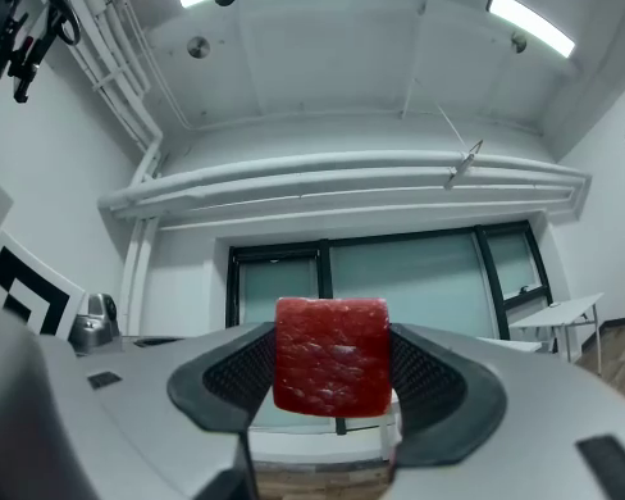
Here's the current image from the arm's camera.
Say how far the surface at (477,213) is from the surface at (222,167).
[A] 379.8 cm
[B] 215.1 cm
B
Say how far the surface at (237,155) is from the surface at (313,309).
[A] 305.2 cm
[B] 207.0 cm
B
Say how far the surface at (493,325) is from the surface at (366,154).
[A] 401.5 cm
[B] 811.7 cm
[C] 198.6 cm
C
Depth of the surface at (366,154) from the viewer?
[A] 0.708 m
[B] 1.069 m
B
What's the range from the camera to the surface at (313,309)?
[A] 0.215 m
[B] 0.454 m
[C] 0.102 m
C
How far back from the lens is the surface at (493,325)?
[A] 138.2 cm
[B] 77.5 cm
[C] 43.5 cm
A
